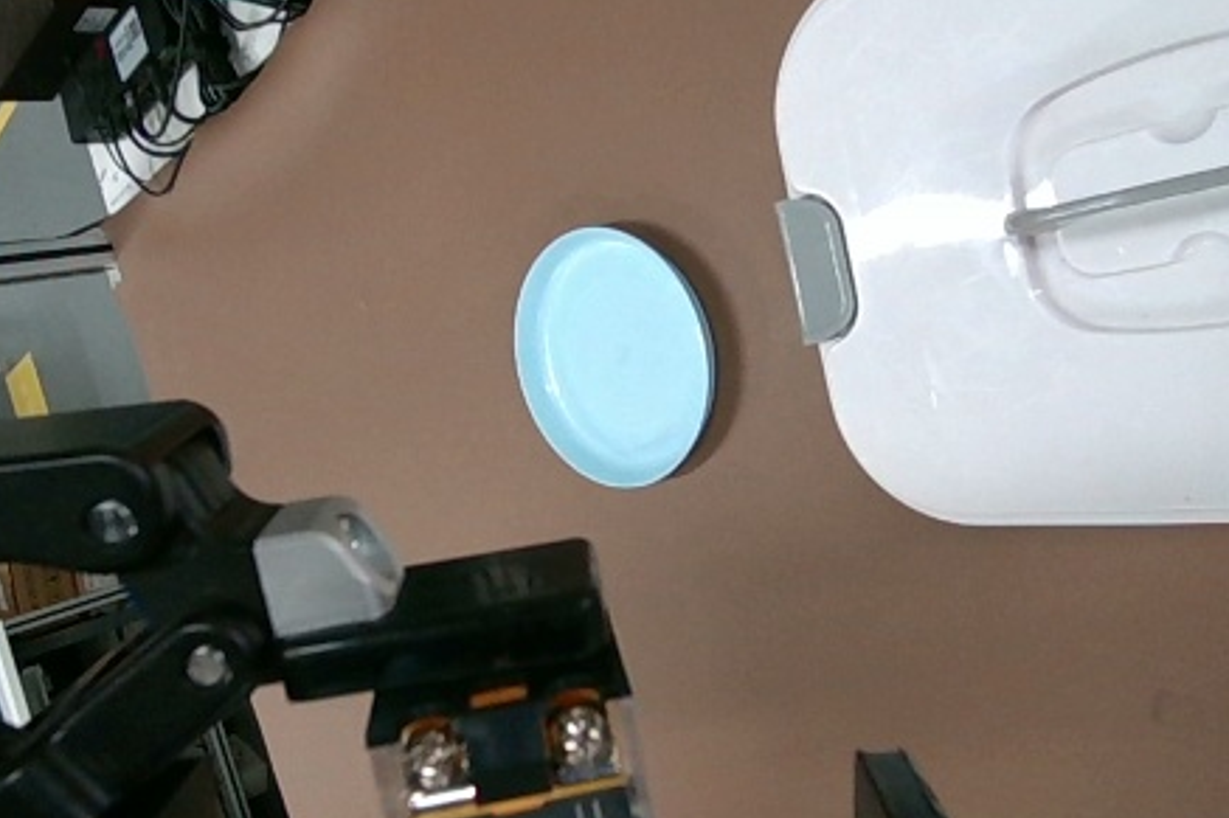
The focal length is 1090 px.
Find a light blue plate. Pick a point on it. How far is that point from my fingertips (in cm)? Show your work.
Where the fingertips would meet: at (533, 774), depth ≈ 16.4 cm
Light blue plate: at (614, 338), depth ≈ 75.3 cm
Forward = object depth − fingertip depth = 75.3 − 16.4 = 58.9 cm
Right of the fingertips ≈ 1.7 cm
Down from the fingertips ≈ -8.7 cm
Distance = √(forward² + right² + down²) = √(58.9² + 1.7² + (-8.7)²) = 59.6 cm
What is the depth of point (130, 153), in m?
1.174
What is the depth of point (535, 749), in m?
0.147
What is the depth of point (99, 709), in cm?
14.3
